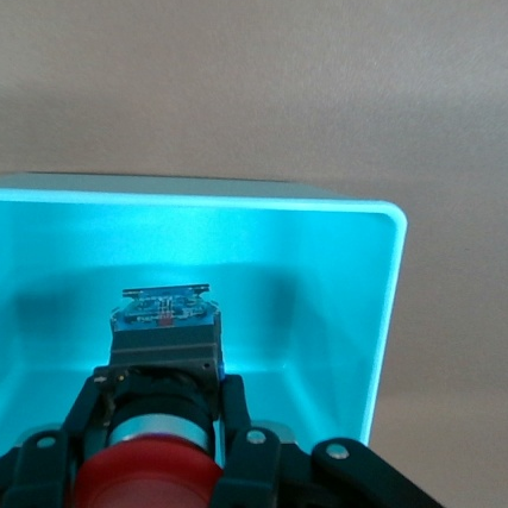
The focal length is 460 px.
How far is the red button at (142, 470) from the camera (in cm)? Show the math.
Actual size ≈ 3.1 cm
Edges: (80, 470), (220, 470)
Size in the image = 220 - 80 = 140 px
Distance = focal length * actual size / size in the image = 460 * 3.1 / 140 = 10.2 cm
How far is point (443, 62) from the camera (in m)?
0.192
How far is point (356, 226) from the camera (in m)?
0.159
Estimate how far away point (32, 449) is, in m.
0.113
